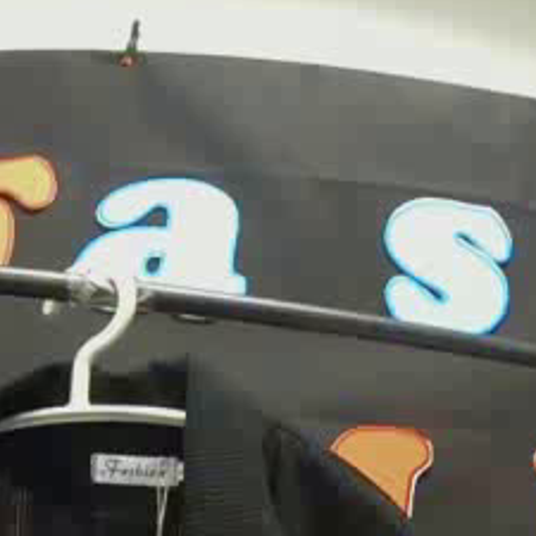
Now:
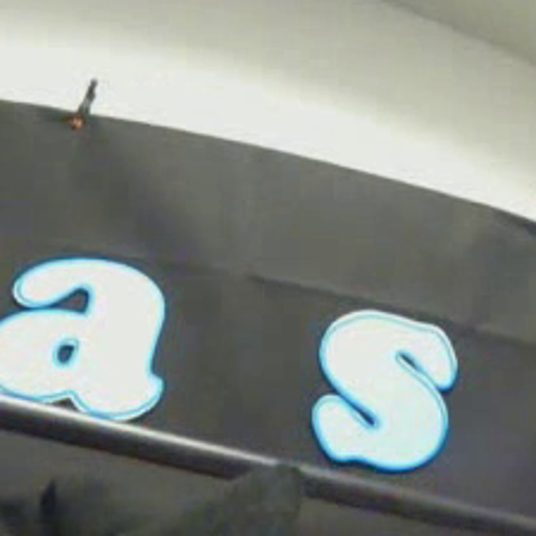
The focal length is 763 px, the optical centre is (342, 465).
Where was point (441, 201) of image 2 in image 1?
[480, 96]
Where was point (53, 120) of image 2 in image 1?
[104, 61]
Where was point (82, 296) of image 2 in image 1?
[161, 212]
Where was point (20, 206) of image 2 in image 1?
[88, 140]
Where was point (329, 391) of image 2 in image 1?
[398, 273]
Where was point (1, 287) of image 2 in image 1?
[84, 213]
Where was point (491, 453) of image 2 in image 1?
out of view
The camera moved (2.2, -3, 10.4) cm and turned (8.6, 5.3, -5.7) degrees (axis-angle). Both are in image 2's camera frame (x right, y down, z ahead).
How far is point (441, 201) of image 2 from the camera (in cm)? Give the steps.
Same point in image 1: (480, 96)
Lens distortion: too large to triangulate
Depth ~ 125.4 cm
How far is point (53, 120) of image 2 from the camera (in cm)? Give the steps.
Same point in image 1: (104, 61)
Lens distortion: too large to triangulate
Depth ~ 103.9 cm
